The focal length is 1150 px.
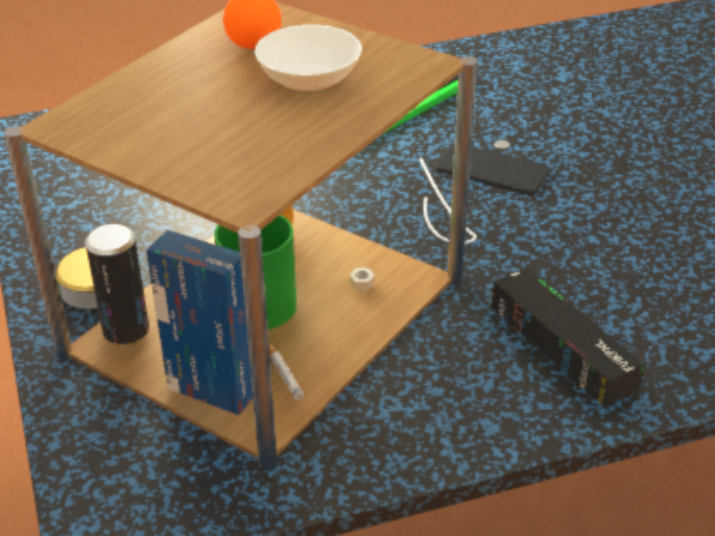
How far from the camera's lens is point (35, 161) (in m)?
1.591

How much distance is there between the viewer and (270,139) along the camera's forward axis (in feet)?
3.554

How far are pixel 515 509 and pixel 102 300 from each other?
3.109ft

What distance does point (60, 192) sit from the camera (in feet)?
5.022

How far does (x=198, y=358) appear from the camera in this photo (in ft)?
3.831

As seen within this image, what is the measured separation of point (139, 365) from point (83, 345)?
0.077m

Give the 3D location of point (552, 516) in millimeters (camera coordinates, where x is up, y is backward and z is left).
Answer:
(-414, -1912, -325)

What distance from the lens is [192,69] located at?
1.193m

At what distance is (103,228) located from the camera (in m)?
1.226

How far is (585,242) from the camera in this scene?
143.6 centimetres

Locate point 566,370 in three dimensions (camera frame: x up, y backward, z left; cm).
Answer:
(-11.1, -124.5, -22.5)

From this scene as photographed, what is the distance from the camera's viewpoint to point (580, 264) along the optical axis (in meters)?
1.401

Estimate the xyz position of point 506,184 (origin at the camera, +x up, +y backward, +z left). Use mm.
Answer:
(110, -1524, -196)

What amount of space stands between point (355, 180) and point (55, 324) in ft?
1.586

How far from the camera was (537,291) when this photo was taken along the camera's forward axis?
129.7 cm
